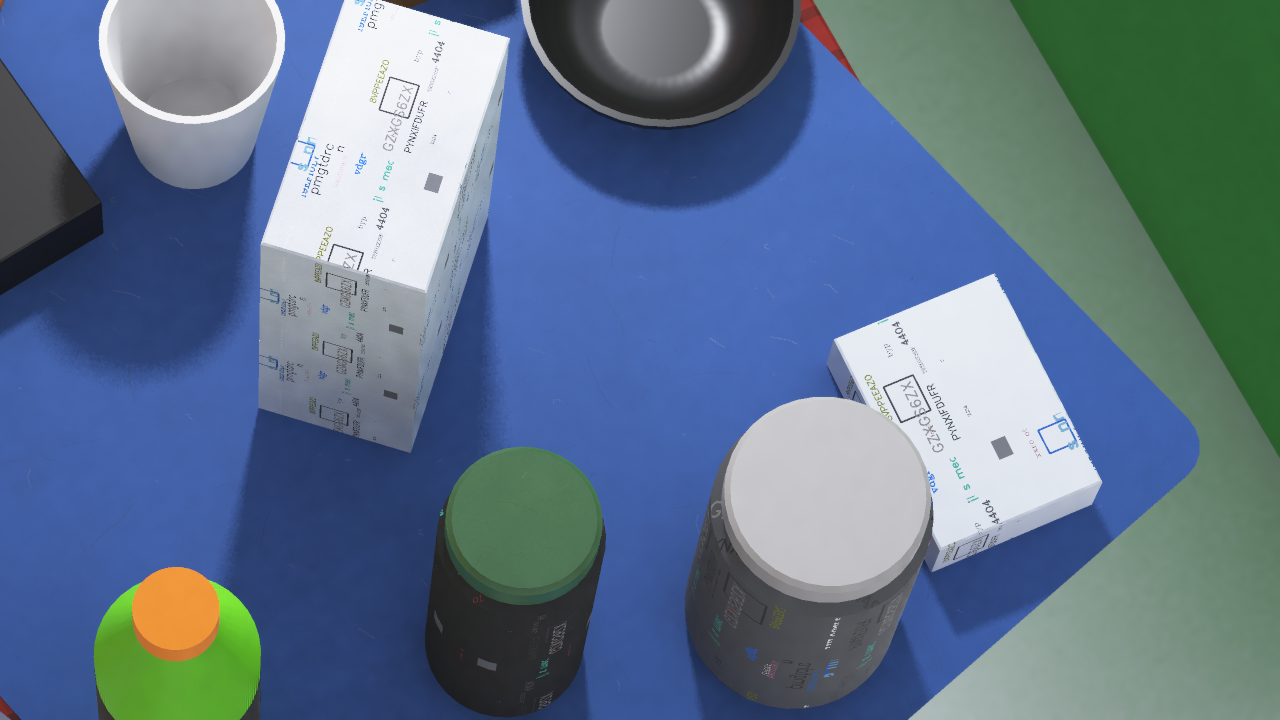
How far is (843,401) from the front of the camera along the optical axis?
1814 mm

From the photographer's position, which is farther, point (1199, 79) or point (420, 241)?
point (1199, 79)

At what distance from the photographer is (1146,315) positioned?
2695mm

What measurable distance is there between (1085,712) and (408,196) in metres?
0.907

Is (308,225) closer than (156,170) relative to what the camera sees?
Yes

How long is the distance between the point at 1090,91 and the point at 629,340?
0.785 metres

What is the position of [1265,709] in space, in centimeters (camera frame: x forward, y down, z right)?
(262.2, 18.1, 32.4)

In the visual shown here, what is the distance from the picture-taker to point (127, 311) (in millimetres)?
1954

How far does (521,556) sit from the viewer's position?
177.4 cm

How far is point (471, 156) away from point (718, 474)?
145 mm

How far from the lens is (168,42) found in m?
1.959

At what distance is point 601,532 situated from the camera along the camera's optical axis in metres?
1.782

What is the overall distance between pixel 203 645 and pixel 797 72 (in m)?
0.406

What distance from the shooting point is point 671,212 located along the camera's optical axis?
1.986 meters

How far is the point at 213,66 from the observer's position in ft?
6.486

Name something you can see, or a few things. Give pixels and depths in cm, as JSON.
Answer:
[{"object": "box", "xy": [378, 221], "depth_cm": 179.3}, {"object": "bottle", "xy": [177, 652], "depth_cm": 173.4}]

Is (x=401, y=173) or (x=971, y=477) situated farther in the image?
(x=971, y=477)

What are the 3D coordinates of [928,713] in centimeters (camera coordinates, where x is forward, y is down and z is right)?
(260.7, 18.2, 14.9)
